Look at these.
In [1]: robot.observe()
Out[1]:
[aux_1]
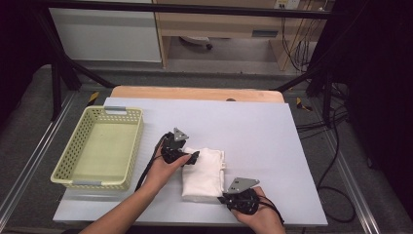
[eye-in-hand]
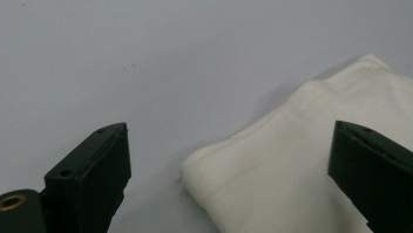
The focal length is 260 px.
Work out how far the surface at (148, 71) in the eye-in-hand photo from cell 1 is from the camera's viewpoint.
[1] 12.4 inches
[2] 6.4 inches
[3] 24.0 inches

2

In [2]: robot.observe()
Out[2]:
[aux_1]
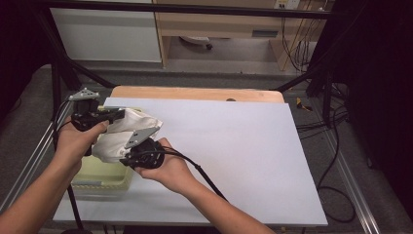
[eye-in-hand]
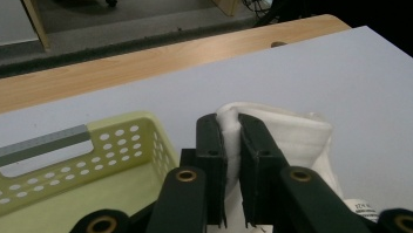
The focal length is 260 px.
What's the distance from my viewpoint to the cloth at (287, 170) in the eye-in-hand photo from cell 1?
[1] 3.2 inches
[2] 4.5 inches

2

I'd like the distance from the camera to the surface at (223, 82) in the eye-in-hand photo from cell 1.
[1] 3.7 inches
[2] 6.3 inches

2

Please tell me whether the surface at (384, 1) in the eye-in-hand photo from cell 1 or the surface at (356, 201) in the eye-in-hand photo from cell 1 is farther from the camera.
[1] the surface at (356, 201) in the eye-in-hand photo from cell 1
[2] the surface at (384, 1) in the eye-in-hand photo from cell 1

2

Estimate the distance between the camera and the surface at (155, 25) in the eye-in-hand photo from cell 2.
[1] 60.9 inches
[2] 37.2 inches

1

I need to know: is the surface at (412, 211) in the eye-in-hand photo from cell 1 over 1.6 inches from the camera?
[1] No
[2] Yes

2

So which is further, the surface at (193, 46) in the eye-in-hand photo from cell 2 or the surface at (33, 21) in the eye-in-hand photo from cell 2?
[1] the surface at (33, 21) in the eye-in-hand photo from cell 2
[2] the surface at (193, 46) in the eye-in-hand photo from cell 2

1

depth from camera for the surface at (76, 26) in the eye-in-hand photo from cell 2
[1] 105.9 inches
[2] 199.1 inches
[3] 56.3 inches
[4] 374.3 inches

3

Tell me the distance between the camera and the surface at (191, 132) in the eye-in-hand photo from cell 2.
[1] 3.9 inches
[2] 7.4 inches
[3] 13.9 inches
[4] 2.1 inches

3

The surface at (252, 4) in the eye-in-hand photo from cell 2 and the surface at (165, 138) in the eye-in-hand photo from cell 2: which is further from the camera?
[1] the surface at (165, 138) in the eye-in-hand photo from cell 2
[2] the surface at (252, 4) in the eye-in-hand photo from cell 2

2

